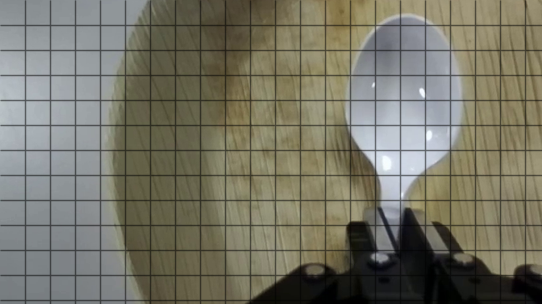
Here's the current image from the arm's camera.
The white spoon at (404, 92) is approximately 4.1 centimetres in width.
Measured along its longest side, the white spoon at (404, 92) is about 6.9 centimetres.
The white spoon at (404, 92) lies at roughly 16.7 centimetres from the camera.
